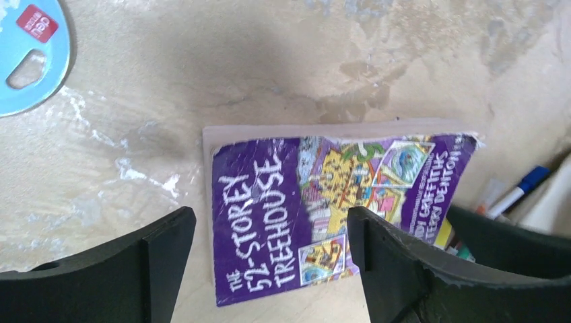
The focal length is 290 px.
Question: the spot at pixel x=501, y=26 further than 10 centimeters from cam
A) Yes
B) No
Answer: A)

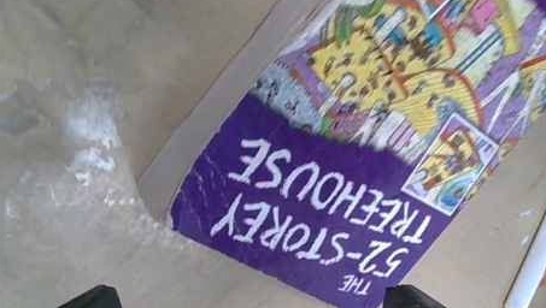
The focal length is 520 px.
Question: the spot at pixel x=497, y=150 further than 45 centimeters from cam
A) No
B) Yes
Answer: A)

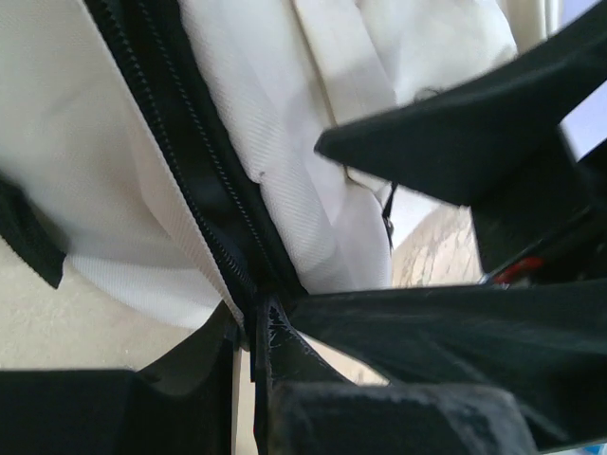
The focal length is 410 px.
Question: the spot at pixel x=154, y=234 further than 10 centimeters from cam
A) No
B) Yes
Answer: B)

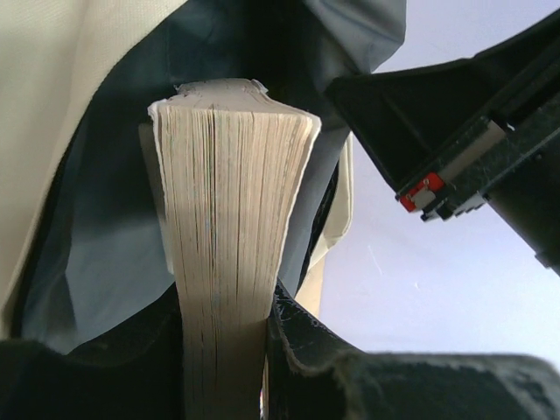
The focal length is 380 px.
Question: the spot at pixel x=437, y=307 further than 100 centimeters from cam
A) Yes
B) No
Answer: B)

